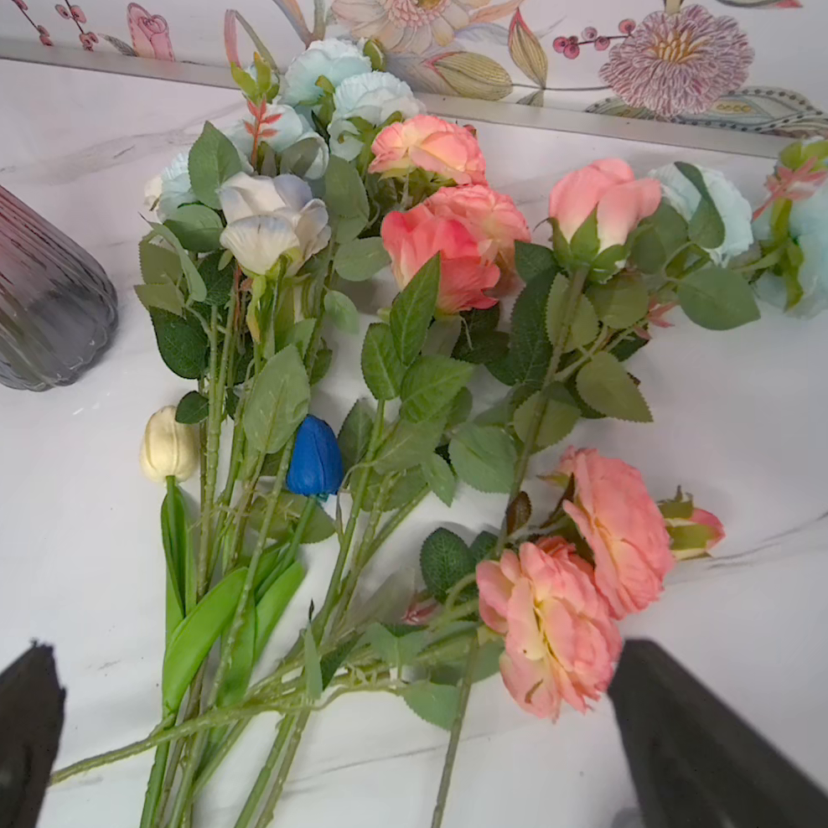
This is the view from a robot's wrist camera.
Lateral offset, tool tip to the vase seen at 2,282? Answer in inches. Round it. 8 in left
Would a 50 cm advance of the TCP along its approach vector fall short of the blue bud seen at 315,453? nope
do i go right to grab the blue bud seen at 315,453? nope
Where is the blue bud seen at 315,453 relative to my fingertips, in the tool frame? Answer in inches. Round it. 1 in left, 4 in down and 8 in forward
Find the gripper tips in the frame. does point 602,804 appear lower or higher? lower
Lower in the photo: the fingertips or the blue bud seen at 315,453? the fingertips
